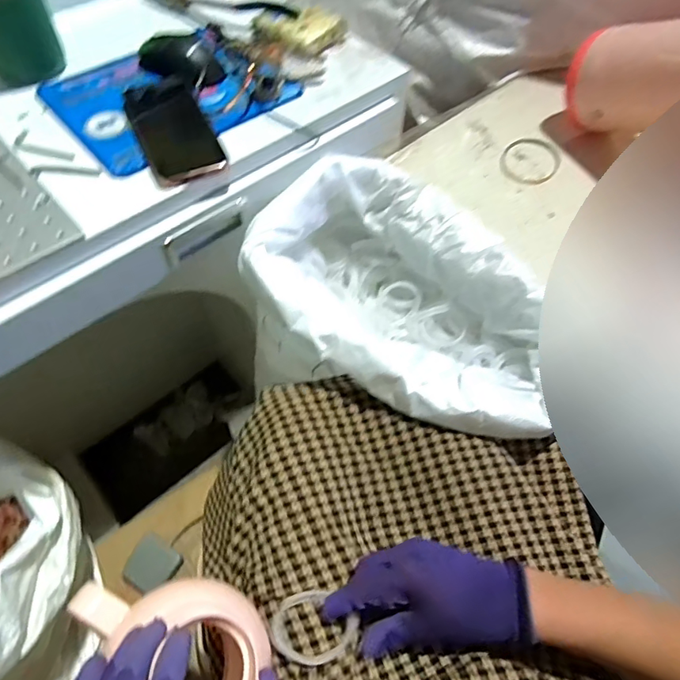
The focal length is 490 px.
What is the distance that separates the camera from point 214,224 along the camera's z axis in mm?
565

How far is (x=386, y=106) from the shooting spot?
651mm

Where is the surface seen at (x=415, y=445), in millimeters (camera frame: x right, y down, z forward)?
(80, 112, 514)

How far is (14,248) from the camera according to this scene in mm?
450

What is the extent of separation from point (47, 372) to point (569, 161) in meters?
0.938

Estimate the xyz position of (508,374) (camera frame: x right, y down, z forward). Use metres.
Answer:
(0.193, 0.041, 0.559)

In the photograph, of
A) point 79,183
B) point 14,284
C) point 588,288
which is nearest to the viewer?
point 14,284

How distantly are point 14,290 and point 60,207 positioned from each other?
9.3 centimetres

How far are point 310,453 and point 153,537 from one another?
50.2 cm

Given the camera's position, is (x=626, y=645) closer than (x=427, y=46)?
Yes

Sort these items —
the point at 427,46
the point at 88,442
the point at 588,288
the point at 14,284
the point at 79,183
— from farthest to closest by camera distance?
the point at 88,442
the point at 427,46
the point at 588,288
the point at 79,183
the point at 14,284

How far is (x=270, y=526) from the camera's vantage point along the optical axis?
45.4cm

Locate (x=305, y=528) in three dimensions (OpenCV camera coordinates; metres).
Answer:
(-0.031, 0.176, 0.446)

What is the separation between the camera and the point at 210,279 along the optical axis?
2.233 ft

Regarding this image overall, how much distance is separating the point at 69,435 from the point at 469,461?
772 mm

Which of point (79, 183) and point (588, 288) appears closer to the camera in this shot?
point (79, 183)

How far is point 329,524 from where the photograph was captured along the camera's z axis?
0.453 m

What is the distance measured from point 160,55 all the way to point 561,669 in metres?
0.763

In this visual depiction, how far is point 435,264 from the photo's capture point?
0.649m

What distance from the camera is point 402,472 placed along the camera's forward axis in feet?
1.666

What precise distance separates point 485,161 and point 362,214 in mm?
221

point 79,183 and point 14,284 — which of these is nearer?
point 14,284

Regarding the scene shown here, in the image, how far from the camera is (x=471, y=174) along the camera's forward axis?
734 mm
